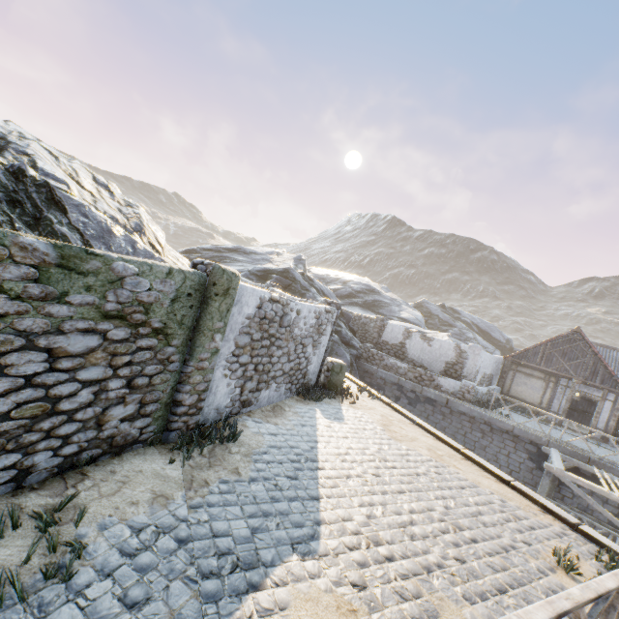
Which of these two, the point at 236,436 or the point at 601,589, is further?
the point at 236,436

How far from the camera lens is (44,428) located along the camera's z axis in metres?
3.73

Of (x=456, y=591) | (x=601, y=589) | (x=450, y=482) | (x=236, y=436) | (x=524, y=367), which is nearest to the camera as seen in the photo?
(x=601, y=589)

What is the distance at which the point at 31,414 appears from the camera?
3557 mm

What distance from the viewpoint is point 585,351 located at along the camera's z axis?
60.5 feet

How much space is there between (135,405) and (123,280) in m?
2.01

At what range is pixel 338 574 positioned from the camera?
3.81 metres

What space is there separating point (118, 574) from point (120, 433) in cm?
200

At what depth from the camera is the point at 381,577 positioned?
156 inches

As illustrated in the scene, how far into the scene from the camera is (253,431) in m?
6.72

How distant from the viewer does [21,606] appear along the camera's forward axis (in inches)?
102

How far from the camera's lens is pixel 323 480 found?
18.7 feet

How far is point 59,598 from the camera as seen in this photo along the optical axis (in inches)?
107

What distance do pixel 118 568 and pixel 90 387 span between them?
2.08 m

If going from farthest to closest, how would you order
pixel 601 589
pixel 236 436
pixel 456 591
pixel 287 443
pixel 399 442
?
pixel 399 442
pixel 287 443
pixel 236 436
pixel 456 591
pixel 601 589

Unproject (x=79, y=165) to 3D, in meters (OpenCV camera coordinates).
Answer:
(-9.29, -5.81, 12.52)

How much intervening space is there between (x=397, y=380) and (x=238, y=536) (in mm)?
16174

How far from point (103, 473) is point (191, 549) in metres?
1.75

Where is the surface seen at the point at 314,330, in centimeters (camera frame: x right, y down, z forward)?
(17, 65, 972)

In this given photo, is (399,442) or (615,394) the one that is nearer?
(399,442)

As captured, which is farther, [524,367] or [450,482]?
[524,367]

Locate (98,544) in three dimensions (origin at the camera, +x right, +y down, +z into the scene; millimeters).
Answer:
(-2255, 2503, 3303)

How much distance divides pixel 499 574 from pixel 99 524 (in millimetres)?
5577
